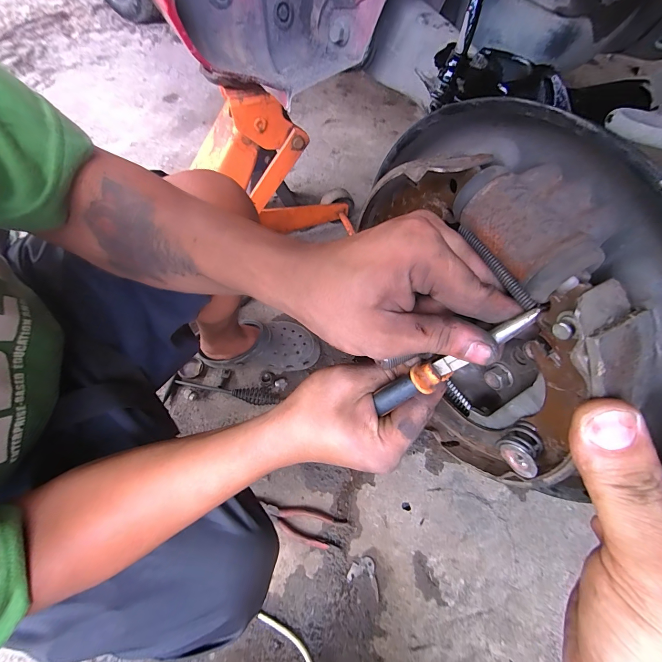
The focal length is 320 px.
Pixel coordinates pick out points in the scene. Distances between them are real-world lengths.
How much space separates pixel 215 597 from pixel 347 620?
348 mm

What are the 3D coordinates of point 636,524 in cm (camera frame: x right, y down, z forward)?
(10.4, 6.6, 10.7)

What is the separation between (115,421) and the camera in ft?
1.110

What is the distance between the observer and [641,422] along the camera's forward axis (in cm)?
11.2

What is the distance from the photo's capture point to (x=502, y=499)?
23.51 inches

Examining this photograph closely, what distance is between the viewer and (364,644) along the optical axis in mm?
502

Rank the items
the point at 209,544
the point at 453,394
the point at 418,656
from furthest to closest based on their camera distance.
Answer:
1. the point at 418,656
2. the point at 209,544
3. the point at 453,394

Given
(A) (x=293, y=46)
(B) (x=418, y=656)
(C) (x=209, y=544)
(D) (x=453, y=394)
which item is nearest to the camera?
(D) (x=453, y=394)

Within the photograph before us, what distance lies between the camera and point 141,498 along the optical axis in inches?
8.95

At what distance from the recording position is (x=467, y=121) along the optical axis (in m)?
0.156

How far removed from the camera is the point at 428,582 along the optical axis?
541 mm

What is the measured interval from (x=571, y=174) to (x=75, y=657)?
45.9 centimetres

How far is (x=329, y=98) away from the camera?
53.30 inches

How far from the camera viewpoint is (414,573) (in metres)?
0.547

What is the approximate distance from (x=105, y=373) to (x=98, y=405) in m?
0.034

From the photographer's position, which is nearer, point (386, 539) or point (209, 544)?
point (209, 544)

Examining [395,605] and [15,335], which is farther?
[395,605]

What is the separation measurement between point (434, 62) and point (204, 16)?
24.7cm

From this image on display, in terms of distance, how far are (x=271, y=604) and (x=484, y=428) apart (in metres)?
0.529

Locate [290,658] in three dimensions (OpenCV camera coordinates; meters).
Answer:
(-0.063, 0.506, 0.489)

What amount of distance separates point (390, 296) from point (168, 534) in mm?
244

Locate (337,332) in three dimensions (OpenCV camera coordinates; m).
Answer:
(0.003, 0.001, 0.168)

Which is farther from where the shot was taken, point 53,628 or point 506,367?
point 53,628
